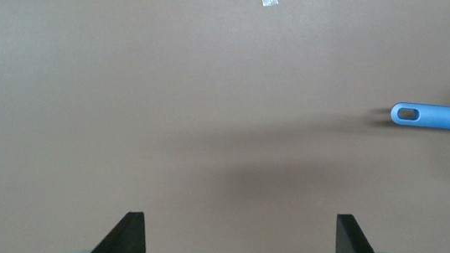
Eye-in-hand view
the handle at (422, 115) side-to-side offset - right by 22.5 centimeters
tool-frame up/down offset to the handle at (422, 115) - up by 1.5 centimeters
